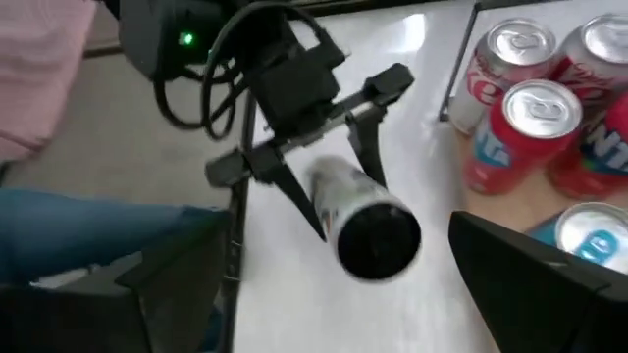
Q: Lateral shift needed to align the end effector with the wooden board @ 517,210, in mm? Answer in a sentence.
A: My estimate is 205 mm to the right.
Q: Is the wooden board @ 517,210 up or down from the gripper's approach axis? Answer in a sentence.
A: Move down.
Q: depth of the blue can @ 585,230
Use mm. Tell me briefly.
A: Roughly 198 mm.
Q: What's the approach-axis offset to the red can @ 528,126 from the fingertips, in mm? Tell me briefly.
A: About 143 mm, forward only.
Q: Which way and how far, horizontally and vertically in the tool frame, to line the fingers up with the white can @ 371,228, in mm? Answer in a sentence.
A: It's 26 mm to the right and 43 mm down.
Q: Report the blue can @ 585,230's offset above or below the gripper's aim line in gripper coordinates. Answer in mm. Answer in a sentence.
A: The gripper's vertical error to the blue can @ 585,230, expressed in its own frame, is 45 mm down.
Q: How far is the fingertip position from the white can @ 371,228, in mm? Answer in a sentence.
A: It measures 91 mm.
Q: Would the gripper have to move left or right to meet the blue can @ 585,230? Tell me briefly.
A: My answer: right.
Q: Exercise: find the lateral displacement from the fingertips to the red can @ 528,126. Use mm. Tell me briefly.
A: 155 mm to the right or so.
